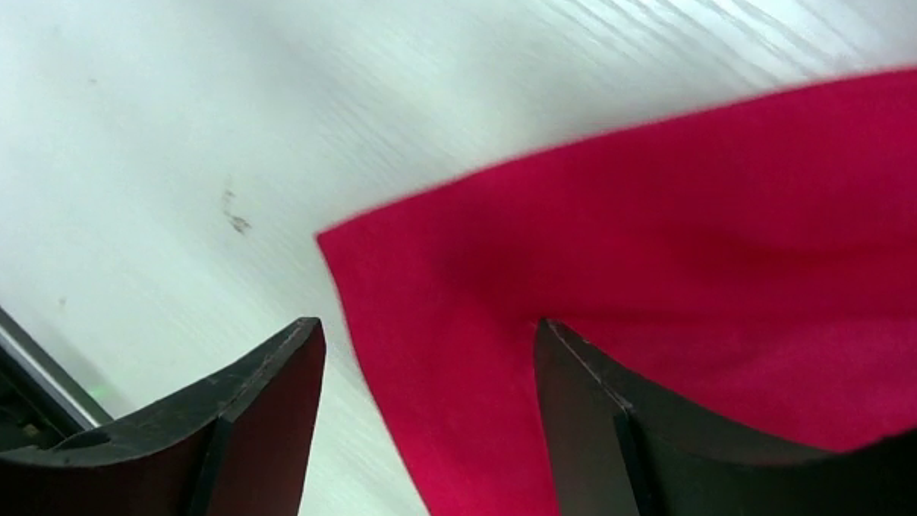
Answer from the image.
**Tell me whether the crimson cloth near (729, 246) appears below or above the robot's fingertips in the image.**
above

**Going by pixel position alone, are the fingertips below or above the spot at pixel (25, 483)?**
above

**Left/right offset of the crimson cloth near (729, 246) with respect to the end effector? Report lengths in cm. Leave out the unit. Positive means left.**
-8.4

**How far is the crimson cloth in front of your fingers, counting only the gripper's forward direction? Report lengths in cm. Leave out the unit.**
2.6

